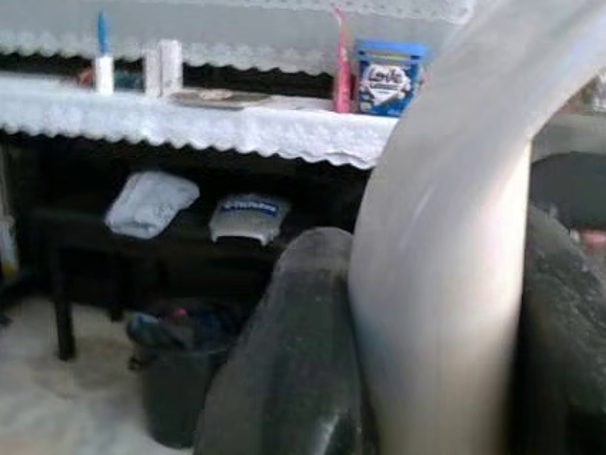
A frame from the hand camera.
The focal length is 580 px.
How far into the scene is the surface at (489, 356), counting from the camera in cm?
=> It's about 6.4 centimeters away.
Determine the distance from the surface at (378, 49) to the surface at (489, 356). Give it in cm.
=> Straight line: 129.5 centimeters.
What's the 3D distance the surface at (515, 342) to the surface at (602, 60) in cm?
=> Close to 4.1 centimeters.
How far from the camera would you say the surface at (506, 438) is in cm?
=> It's roughly 7.0 centimeters from the lens.
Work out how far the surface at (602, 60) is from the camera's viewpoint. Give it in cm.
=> It's roughly 7.6 centimeters from the lens.
